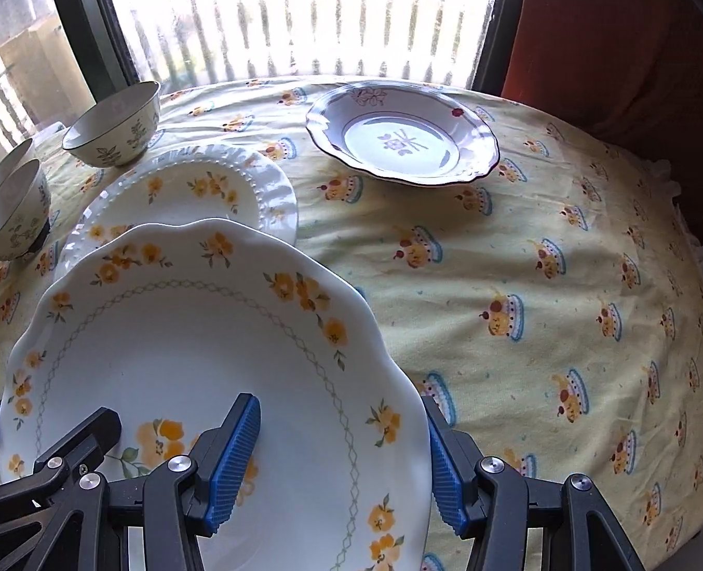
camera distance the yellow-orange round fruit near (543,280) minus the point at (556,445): Not in the image
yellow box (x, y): Not in view
pixel of the tablecloth: (544,287)
